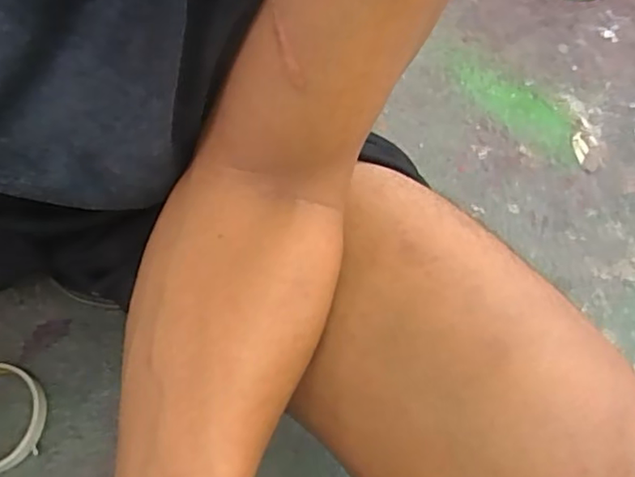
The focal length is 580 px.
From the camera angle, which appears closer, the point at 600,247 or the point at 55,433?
the point at 55,433

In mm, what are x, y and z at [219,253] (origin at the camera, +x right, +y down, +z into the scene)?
(-46, 7, 275)

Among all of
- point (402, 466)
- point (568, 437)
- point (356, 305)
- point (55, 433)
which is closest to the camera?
point (568, 437)

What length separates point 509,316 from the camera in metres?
0.257

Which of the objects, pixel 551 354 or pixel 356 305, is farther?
pixel 356 305

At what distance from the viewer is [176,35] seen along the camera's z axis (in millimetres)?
225

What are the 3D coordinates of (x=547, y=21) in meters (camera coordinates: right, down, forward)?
(0.283, -0.269, 0.704)

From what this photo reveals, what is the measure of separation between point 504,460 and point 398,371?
55 mm

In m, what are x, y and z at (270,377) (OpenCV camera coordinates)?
(-0.022, 0.063, 0.269)

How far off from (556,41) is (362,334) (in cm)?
55.8

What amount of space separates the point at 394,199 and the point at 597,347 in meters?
0.124

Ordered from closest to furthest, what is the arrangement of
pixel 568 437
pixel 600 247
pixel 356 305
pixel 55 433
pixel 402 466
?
1. pixel 568 437
2. pixel 402 466
3. pixel 356 305
4. pixel 55 433
5. pixel 600 247

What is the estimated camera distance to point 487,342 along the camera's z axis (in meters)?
0.250

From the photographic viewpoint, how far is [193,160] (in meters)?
0.296

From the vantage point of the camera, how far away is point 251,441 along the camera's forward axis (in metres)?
0.267

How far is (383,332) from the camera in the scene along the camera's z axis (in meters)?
0.272

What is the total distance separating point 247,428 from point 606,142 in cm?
51.8

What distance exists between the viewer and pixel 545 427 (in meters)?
0.228

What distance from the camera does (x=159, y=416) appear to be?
0.857ft

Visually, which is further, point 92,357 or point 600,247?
point 600,247

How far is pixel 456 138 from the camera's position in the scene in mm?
623

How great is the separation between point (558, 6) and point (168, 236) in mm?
644

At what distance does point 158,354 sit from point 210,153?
0.322 feet
